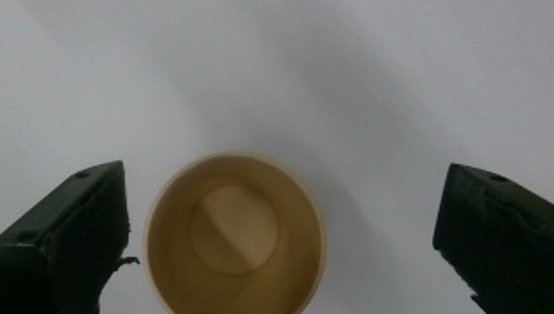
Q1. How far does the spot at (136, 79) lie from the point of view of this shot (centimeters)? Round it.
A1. 24 centimeters

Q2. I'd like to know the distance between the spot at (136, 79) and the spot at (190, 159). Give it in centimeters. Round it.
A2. 6 centimeters

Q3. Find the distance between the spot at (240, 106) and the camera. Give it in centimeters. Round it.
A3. 24 centimeters

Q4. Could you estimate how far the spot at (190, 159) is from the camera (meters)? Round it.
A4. 0.24 meters

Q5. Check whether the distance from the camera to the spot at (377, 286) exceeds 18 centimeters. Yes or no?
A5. yes

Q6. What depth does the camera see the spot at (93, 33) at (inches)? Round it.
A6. 9 inches

